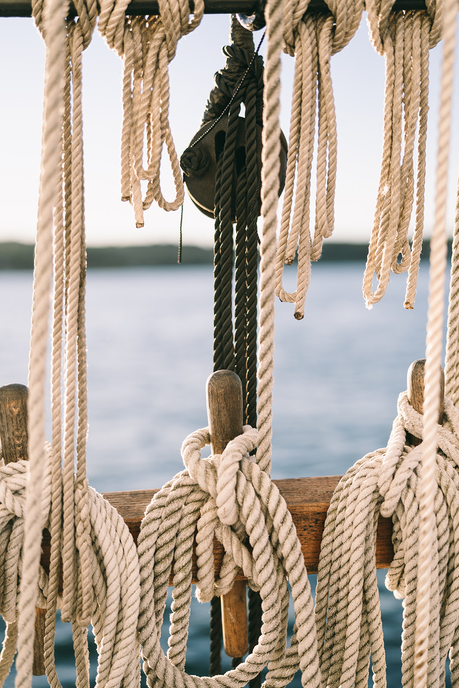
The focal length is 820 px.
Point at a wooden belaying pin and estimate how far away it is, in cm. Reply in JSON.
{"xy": [220, 436], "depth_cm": 111.8}
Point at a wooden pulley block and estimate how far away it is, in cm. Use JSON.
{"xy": [209, 159], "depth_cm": 129.3}
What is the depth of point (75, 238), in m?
1.078
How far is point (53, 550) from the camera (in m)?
1.056
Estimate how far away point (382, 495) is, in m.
1.116
